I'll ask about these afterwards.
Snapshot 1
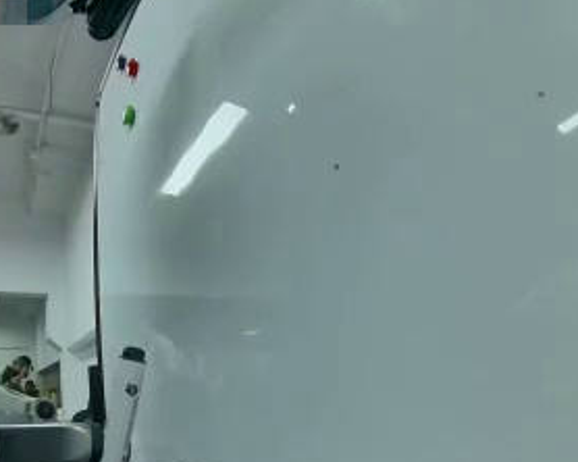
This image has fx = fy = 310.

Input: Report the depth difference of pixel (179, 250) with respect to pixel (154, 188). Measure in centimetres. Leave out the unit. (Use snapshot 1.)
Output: -5.8
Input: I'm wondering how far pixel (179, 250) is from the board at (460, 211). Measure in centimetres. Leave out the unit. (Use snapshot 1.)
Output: 21.2
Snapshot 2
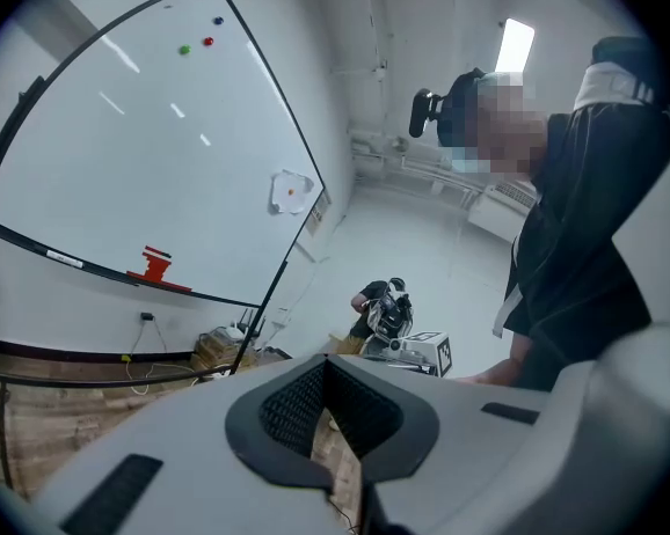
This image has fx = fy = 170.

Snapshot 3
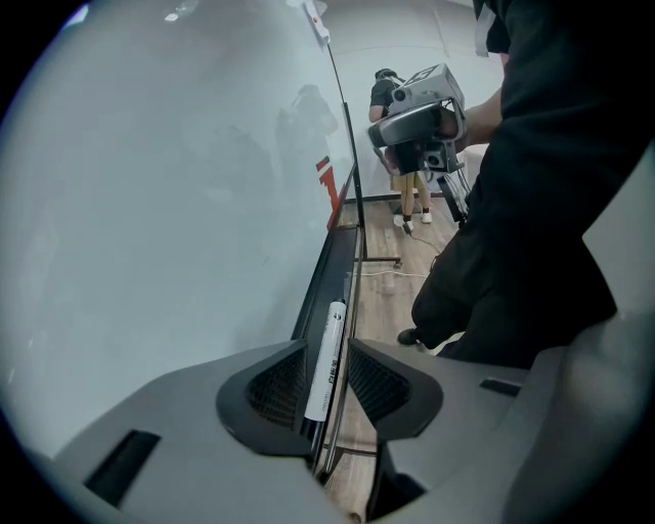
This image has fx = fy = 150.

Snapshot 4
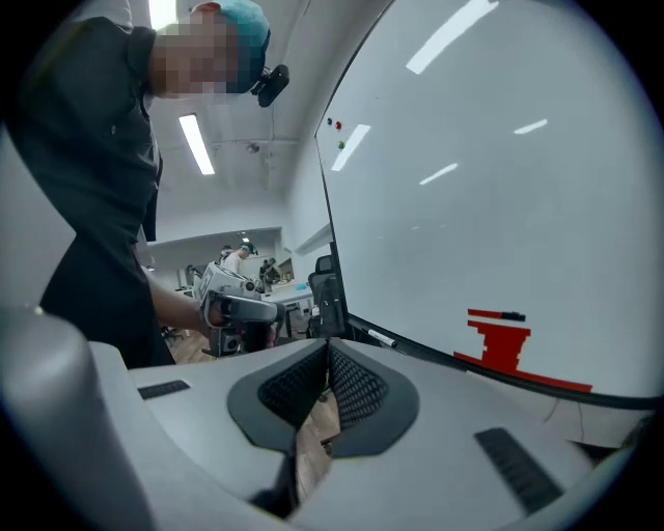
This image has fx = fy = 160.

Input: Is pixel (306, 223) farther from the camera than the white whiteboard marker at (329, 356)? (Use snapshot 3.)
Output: Yep.
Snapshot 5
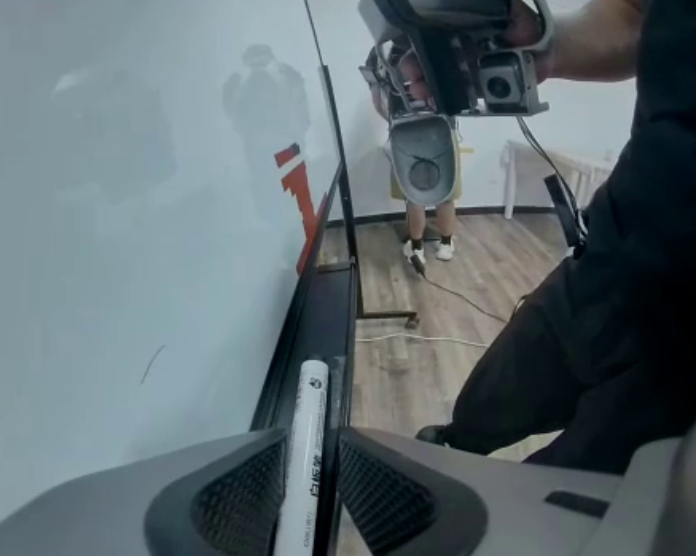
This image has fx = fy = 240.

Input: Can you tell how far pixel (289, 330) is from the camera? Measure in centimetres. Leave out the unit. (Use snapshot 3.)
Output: 14.4
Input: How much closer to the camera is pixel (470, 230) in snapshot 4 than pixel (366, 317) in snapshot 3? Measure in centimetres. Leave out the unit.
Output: 77.6
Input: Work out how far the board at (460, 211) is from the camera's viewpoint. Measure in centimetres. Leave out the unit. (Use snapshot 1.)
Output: 11.6
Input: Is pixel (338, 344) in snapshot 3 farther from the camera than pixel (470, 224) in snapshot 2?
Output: Nope.
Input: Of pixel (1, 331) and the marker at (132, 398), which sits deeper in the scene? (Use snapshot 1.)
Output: pixel (1, 331)
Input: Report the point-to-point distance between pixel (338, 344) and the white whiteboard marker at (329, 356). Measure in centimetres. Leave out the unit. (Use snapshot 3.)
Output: 1.4
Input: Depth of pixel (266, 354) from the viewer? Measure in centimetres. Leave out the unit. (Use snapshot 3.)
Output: 7.1
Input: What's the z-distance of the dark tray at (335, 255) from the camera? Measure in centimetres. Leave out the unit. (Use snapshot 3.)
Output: 23.3
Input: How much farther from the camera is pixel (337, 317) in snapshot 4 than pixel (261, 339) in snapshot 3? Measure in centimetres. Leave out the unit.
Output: 100.7
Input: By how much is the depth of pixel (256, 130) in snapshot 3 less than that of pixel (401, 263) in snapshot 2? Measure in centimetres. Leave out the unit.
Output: 223.1
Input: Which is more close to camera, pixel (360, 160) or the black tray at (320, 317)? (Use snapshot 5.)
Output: black tray at (320, 317)
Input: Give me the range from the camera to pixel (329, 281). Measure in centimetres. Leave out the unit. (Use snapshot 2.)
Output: 245.1
